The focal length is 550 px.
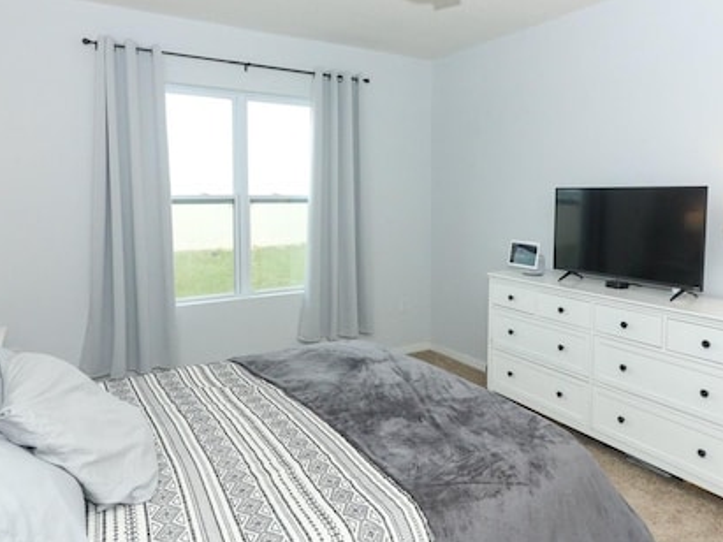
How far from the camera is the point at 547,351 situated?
3283 millimetres

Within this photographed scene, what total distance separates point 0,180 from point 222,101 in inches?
57.9

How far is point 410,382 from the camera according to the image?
2.25 metres

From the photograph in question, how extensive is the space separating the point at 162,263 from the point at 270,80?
1538mm

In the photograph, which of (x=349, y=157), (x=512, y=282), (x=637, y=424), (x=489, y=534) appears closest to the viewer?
(x=489, y=534)

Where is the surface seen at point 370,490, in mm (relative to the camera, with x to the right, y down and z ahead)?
(26, 583, 1518)

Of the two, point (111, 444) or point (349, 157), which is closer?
point (111, 444)

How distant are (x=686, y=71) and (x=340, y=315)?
287 centimetres

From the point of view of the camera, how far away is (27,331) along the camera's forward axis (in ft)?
11.3

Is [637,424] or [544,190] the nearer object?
[637,424]

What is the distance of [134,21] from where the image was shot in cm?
348

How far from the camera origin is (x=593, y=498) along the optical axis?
65.7 inches

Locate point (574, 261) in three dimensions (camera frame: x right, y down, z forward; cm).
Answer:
(132, -6, 336)

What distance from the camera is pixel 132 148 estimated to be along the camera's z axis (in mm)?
3459

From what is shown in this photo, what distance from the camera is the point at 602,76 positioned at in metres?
3.32

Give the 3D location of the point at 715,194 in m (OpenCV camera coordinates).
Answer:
(1.86, -0.41, 2.82)

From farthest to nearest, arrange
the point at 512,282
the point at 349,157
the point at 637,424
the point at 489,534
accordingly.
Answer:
the point at 349,157
the point at 512,282
the point at 637,424
the point at 489,534

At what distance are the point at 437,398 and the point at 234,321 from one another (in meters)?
2.37

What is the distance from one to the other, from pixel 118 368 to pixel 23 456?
2373 mm

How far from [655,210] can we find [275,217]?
2.63 m

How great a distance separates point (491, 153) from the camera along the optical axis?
420cm

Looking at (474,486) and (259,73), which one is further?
(259,73)

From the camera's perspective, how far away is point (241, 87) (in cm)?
390
